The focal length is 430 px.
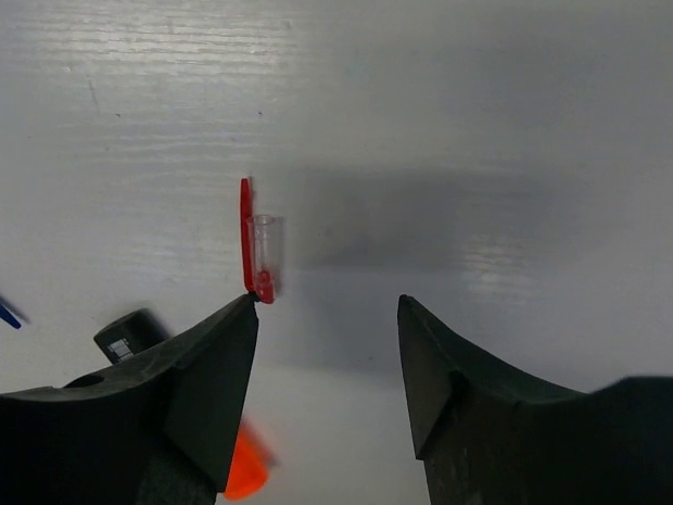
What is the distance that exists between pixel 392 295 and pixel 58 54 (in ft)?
0.491

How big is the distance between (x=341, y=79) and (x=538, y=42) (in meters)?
0.067

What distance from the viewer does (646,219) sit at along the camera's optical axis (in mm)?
162

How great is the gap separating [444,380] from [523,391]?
1.6 centimetres

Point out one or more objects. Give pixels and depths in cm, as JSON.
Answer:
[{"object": "red cap", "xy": [246, 236], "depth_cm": 16.8}]

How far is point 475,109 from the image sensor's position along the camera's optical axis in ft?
0.486

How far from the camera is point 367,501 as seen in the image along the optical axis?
22.6 centimetres

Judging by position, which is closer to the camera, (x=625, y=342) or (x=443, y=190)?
(x=443, y=190)

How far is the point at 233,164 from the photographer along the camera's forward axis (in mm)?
158

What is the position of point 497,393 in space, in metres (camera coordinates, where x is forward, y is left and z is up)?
(0.066, -0.025, -0.022)

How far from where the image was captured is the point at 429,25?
13.9 cm

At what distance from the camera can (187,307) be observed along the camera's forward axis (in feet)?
0.599

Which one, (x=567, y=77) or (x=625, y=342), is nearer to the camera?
(x=567, y=77)

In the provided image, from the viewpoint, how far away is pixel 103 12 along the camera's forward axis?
140 millimetres

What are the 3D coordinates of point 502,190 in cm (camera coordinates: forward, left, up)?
(15.9, -6.2, 2.3)

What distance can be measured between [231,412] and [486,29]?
0.143m

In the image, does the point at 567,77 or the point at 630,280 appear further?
the point at 630,280

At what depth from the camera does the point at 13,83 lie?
0.149 metres
